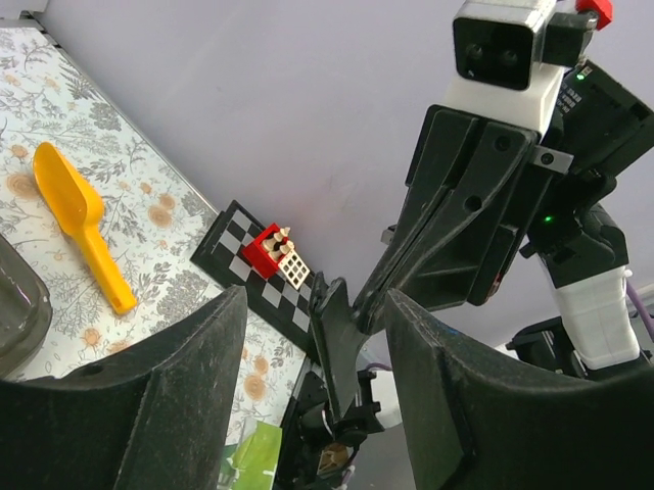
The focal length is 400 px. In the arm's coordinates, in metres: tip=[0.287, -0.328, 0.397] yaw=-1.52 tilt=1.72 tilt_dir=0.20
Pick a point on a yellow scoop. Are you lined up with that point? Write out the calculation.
Yellow scoop: at (76, 204)
Going straight down, the gripper lands at: (315, 297)
Offset right in the picture ≈ -0.101 m
Offset up in the picture ≈ 0.305 m
Picture right, in the arm's axes = (cos(yaw), sin(yaw)) = (cos(-1.52), sin(-1.52)) = (0.051, -0.999)
Picture up, in the arm's axes = (-sin(yaw), cos(yaw)) = (0.999, 0.051)
Move = offset right · picture right + offset up · picture up = -0.101 · (0.051, -0.999) + 0.305 · (0.999, 0.051) = (0.300, 0.116) m
Goal = tip + move = (0.287, -0.328) + (0.300, 0.116) = (0.587, -0.212) m
Length of the move = √(0.300² + 0.116²) = 0.322 m
Lined up (within 0.02 m)? 0.322 ≥ 0.02, so no
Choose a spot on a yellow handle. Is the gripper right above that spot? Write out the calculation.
Yellow handle: at (92, 244)
Going straight down, the gripper lands at: (315, 297)
Offset right in the picture ≈ -0.059 m
Offset up in the picture ≈ 0.275 m
Picture right, in the arm's axes = (cos(yaw), sin(yaw)) = (cos(-1.52), sin(-1.52)) = (0.051, -0.999)
Picture up, in the arm's axes = (-sin(yaw), cos(yaw)) = (0.999, 0.051)
Move = offset right · picture right + offset up · picture up = -0.059 · (0.051, -0.999) + 0.275 · (0.999, 0.051) = (0.272, 0.073) m
Goal = tip + move = (0.287, -0.328) + (0.272, 0.073) = (0.559, -0.255) m
Length of the move = √(0.272² + 0.073²) = 0.282 m
Lined up (within 0.02 m)? 0.282 ≥ 0.02, so no
